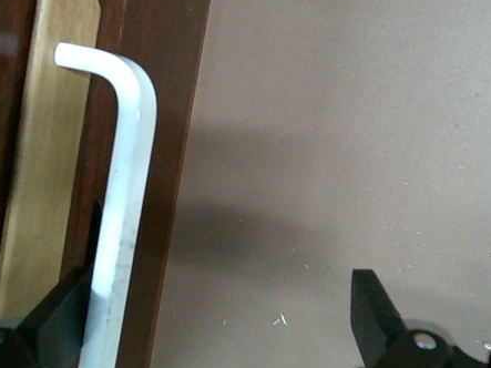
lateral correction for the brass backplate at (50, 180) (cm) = left: 5.9
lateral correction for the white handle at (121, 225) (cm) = left: 3.0
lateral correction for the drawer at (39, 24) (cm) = left: 5.6
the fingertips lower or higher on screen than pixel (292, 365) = higher
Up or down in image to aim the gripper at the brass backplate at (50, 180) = up
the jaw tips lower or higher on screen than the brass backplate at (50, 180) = lower
